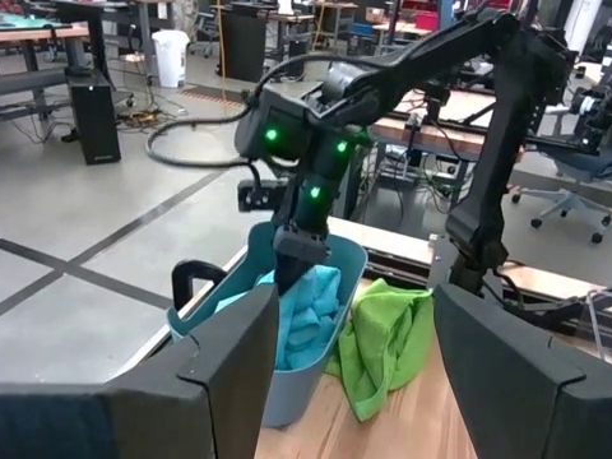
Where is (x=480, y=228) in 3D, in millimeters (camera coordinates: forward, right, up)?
(606, 261, 1)

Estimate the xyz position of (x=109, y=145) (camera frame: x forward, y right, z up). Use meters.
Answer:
(3.176, -1.482, 0.631)

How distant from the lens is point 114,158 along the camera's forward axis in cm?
323.7

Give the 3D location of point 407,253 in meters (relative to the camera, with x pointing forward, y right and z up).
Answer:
(0.800, 0.199, -0.046)

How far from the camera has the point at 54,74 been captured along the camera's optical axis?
3280 millimetres

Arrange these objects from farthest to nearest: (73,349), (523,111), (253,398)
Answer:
(73,349), (523,111), (253,398)

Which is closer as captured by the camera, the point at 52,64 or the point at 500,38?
the point at 500,38

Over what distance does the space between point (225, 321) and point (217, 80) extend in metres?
6.06

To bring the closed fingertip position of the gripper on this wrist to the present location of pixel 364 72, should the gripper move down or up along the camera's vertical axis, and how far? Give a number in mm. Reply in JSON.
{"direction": "up", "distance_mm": 184}

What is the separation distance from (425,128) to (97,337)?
1587mm

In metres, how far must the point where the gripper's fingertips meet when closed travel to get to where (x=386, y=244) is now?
0.73

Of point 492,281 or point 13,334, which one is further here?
point 13,334

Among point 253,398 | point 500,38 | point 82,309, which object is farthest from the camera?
point 82,309

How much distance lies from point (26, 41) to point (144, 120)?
1.10 metres

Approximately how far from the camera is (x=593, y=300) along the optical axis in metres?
0.59

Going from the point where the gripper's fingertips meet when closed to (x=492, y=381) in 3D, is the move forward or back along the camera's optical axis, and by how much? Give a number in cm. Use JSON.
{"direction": "back", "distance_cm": 3.3}

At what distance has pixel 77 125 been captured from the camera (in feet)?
9.89

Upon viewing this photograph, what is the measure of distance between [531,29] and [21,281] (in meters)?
2.25

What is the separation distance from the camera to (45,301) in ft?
6.14

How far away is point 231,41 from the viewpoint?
559.8 cm

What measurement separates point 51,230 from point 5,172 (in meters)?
0.94

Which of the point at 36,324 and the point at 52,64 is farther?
the point at 52,64

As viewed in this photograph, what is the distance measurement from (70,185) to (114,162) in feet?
1.48

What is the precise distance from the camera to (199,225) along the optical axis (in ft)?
8.41

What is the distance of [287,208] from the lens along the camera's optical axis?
458 mm

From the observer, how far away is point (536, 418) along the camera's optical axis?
6.4cm

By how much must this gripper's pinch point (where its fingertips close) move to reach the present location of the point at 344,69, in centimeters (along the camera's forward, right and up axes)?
(34.3, 2.8, 19.5)
